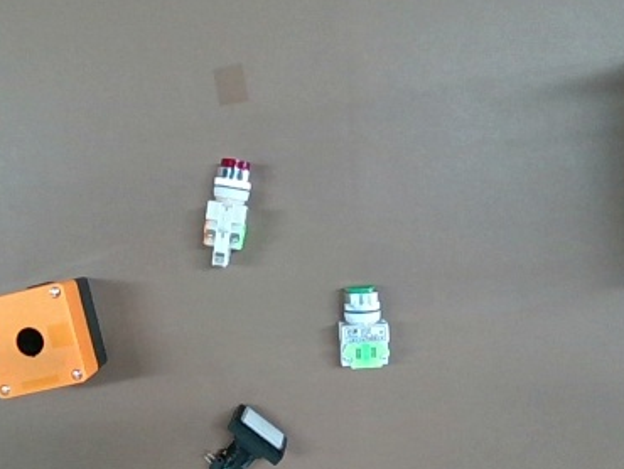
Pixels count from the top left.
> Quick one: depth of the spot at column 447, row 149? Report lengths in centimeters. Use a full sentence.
The spot at column 447, row 149 is at a depth of 54.1 centimeters.
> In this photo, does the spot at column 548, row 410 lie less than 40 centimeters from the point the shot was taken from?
Nope.
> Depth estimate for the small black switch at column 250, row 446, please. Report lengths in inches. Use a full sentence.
Along the camera's viewing axis, the small black switch at column 250, row 446 is 19.9 inches out.
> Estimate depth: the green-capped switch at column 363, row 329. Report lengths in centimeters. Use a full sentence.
Relative to the camera, the green-capped switch at column 363, row 329 sits at a depth of 51.4 centimeters.
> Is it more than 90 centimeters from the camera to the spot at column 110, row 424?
Nope.
